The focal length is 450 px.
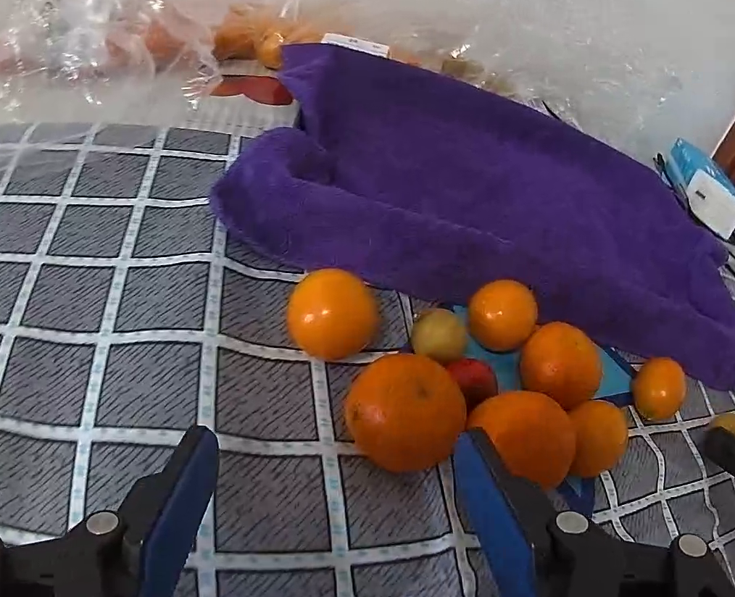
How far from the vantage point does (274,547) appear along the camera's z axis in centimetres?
11.8

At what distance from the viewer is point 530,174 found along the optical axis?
32.1cm

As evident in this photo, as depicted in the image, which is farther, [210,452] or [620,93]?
[620,93]

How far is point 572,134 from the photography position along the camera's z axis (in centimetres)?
34.3

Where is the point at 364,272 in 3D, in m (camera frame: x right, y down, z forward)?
(-0.001, -0.011, 0.195)

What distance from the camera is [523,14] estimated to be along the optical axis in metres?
0.367

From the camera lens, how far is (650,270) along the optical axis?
0.285m

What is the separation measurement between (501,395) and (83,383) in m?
0.146

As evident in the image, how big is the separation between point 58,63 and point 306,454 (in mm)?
279

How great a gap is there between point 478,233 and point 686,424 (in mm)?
174

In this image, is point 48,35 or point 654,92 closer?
point 48,35

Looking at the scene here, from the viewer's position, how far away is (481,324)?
0.613ft

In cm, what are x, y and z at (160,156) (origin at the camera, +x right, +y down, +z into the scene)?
(-10.9, -7.8, 21.3)

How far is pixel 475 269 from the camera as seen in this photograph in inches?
7.60

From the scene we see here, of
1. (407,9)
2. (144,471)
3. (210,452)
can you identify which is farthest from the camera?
(407,9)

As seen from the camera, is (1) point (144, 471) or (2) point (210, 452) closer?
(2) point (210, 452)

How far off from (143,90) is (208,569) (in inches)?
9.98

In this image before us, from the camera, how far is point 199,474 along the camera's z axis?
0.088 meters

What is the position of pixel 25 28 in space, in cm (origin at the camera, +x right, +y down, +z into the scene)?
(-22.4, -18.8, 19.1)

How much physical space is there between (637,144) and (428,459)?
1.597ft

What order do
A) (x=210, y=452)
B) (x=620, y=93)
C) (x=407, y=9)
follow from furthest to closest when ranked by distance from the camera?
(x=620, y=93)
(x=407, y=9)
(x=210, y=452)

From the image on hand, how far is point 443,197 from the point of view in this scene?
25.8 cm

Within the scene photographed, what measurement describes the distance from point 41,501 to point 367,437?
110mm
